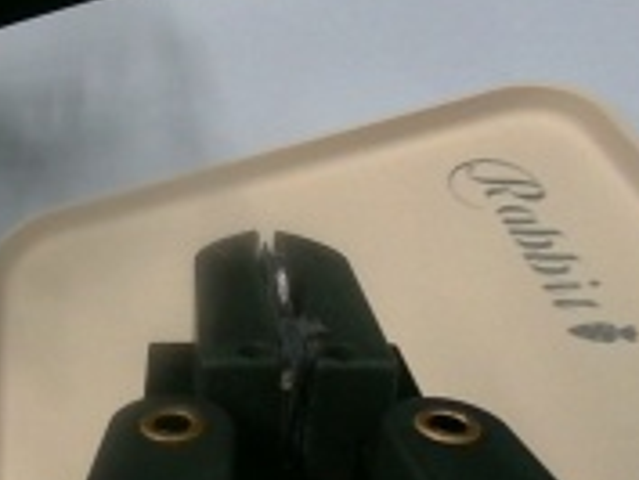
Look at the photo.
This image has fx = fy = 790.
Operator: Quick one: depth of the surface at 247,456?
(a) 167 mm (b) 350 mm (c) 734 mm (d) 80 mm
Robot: d
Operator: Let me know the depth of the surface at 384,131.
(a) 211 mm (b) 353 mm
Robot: b
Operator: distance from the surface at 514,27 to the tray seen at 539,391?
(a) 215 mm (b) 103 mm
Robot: a
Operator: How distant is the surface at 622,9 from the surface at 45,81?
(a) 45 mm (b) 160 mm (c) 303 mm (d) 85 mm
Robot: c
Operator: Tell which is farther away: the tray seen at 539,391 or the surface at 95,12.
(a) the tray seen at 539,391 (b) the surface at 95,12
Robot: b
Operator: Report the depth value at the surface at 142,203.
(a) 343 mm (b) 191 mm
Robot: a
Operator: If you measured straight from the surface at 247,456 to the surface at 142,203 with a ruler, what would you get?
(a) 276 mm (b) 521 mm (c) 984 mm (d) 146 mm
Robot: a
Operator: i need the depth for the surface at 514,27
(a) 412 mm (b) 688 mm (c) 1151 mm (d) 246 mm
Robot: a
